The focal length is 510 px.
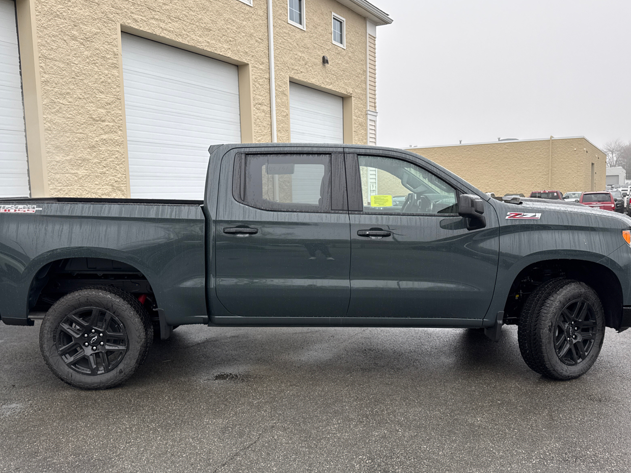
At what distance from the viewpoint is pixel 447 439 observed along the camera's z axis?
328cm

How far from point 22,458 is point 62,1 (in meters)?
7.71

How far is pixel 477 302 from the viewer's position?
4151 mm

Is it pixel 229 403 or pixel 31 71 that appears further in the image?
pixel 31 71

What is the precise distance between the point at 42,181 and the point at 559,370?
7788 mm

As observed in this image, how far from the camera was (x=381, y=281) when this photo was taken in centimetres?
411

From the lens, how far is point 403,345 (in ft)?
17.7

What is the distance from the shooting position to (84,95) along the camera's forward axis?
28.9 ft

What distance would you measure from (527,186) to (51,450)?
45.4 metres

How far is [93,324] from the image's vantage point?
4183 millimetres

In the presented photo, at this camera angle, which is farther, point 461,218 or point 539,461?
point 461,218

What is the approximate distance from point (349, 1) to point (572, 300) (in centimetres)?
1361

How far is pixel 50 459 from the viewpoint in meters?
3.15

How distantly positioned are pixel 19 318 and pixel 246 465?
2.41 metres

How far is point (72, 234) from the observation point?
4065 mm

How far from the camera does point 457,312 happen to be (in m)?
4.16

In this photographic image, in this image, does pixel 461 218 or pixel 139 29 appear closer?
pixel 461 218

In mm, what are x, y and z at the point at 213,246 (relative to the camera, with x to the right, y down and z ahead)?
(-812, 85, 4118)

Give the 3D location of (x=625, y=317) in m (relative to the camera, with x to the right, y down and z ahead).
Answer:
(2.58, 0.67, 4.18)

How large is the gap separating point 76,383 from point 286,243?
80.0 inches

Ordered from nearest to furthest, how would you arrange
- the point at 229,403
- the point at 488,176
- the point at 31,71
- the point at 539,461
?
the point at 539,461 → the point at 229,403 → the point at 31,71 → the point at 488,176

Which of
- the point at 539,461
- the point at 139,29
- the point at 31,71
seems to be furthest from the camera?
the point at 139,29

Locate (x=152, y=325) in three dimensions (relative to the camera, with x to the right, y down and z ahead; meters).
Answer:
(-1.40, 0.76, 4.42)
